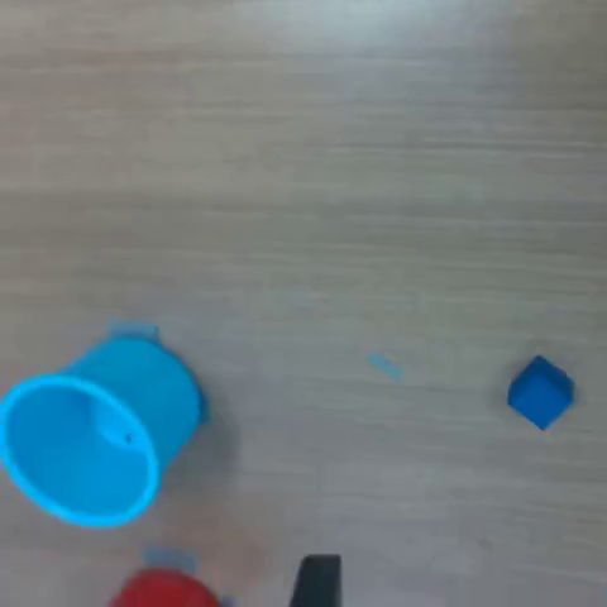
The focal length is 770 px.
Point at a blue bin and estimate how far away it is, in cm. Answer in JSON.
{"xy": [89, 430], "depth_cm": 50.6}
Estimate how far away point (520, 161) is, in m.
0.398
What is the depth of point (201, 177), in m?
0.437
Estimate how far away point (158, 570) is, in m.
0.558
